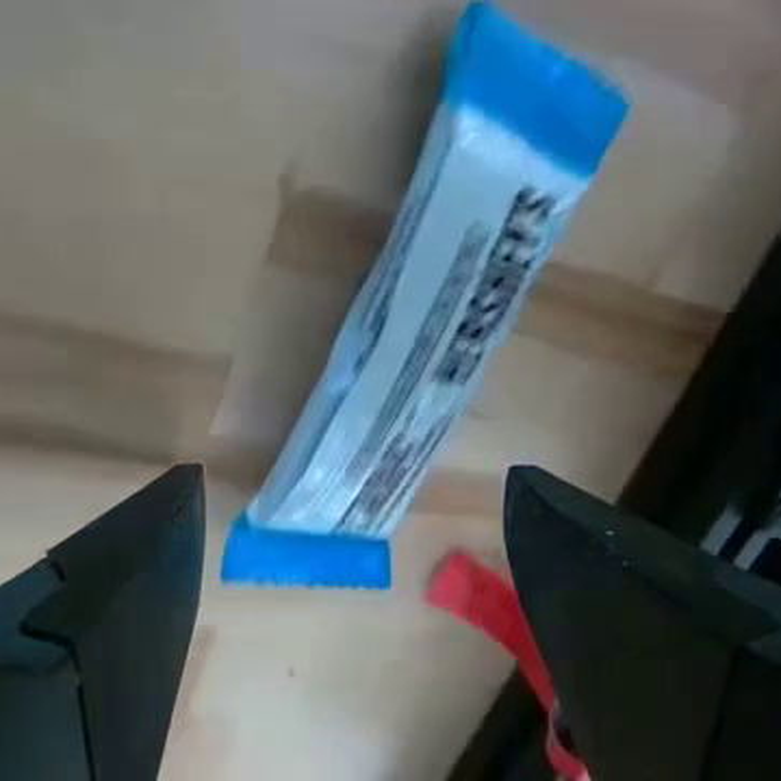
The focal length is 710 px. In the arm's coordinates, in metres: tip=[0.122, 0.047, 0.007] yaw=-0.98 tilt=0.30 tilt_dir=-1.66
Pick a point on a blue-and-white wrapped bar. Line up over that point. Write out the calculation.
Blue-and-white wrapped bar: pixel (424, 326)
Spot straight below the gripper: (359, 473)
Gap right in the picture ≈ 0.009 m
Gap up in the picture ≈ 0.025 m
Picture right, in the arm's axes = (cos(yaw), sin(yaw)) = (cos(-0.98), sin(-0.98)) = (0.557, -0.830)
Picture up, in the arm's axes = (-sin(yaw), cos(yaw)) = (0.830, 0.557)
Move = gap right × picture right + gap up × picture up = 0.009 × (0.557, -0.830) + 0.025 × (0.830, 0.557) = (0.026, 0.006) m
New position = tip + move = (0.122, 0.047) + (0.026, 0.006) = (0.148, 0.053) m
Length of the move = √(0.026² + 0.006²) = 0.027 m
Already lined up (within 0.02 m)? 0.027 ≥ 0.02, so no
